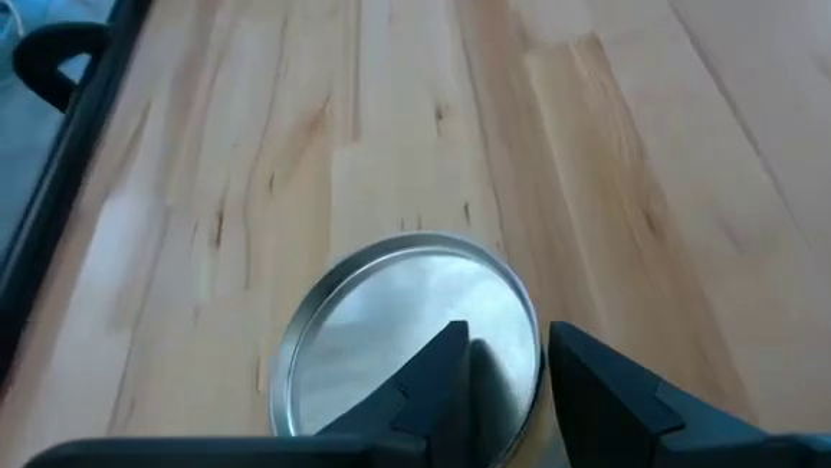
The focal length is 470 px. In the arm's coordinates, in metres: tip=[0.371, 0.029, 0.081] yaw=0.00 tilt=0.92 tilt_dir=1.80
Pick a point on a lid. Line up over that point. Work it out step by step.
Lid: at (423, 280)
Spot straight below the gripper: (516, 358)
Error right in the picture ≈ -0.026 m
Error up in the picture ≈ 0.025 m
Picture right, in the arm's axes = (cos(yaw), sin(yaw)) = (cos(0.00), sin(0.00)) = (1.000, 0.000)
Picture up, in the arm's axes = (-sin(yaw), cos(yaw)) = (0.000, 1.000)
Move = error right × picture right + error up × picture up = -0.026 × (1.000, 0.000) + 0.025 × (0.000, 1.000) = (-0.026, 0.025) m
Target = tip + move = (0.371, 0.029) + (-0.026, 0.025) = (0.345, 0.054) m
Distance to move = √((-0.026)² + 0.025²) = 0.036 m
Lined up to begin with (within 0.02 m)? 0.036 ≥ 0.02, so no
